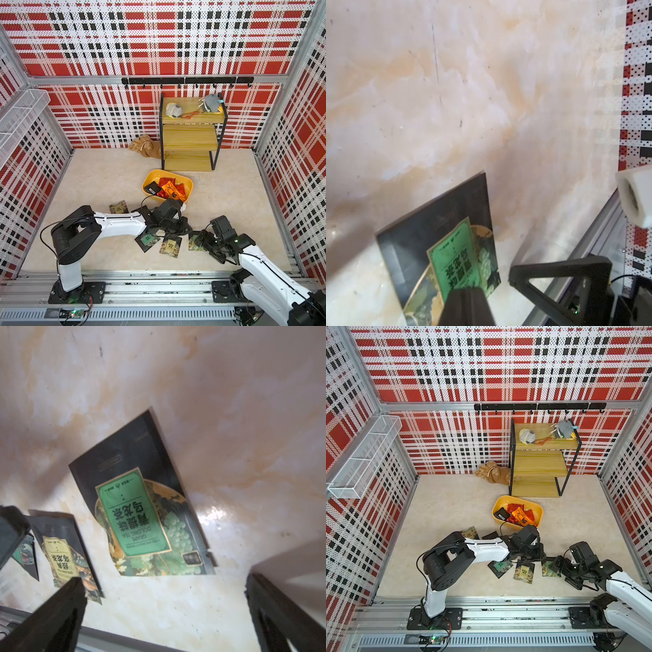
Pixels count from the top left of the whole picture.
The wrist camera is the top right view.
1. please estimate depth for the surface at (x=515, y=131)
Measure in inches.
The surface at (x=515, y=131) sits about 7.5 inches away.
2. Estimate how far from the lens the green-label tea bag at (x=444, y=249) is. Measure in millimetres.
Roughly 145 millimetres.
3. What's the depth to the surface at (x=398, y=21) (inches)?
The depth is 4.2 inches.
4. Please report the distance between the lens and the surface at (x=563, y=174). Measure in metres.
0.273 metres or so.
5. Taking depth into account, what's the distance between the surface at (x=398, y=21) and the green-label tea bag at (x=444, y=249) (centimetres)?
Roughly 11.9 centimetres in a straight line.
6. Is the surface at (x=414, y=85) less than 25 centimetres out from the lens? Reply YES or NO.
YES.
